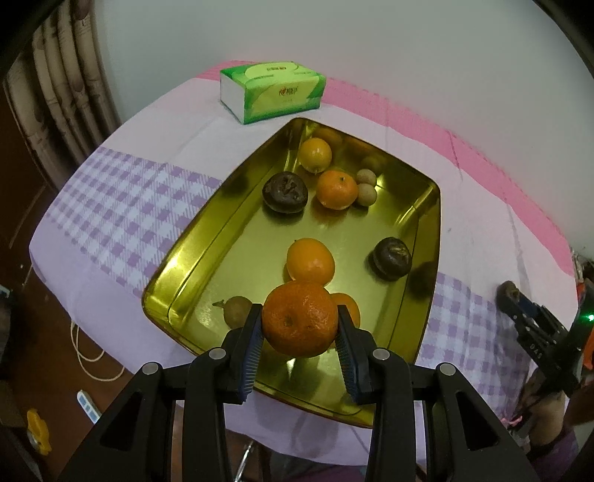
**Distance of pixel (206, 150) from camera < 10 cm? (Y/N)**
N

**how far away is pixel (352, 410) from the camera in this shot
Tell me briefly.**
In this image, the depth of pixel (352, 410) is roughly 14.4 cm.

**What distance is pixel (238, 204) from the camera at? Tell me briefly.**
Pixel (238, 204) lies at roughly 20.0 cm from the camera.

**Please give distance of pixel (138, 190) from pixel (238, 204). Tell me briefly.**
The 3D distance between pixel (138, 190) and pixel (238, 204) comes to 12.7 cm.

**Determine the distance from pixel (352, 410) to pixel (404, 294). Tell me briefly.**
distance from pixel (352, 410) to pixel (404, 294) is roughly 11.3 cm

